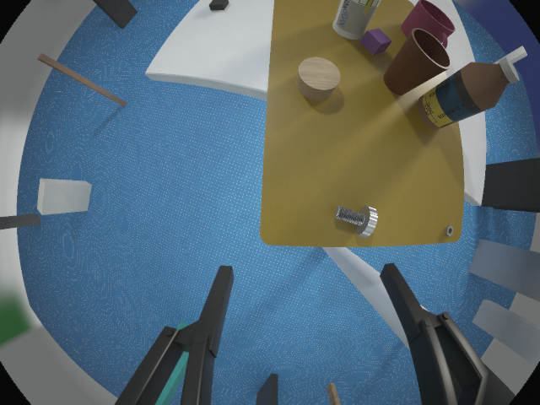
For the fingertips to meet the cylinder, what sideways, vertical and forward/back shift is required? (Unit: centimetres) Right: 2.7 cm, up: 13.5 cm and forward: 17.3 cm
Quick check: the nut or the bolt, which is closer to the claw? The bolt
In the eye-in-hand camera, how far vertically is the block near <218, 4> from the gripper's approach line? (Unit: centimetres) Up: 32.1 cm
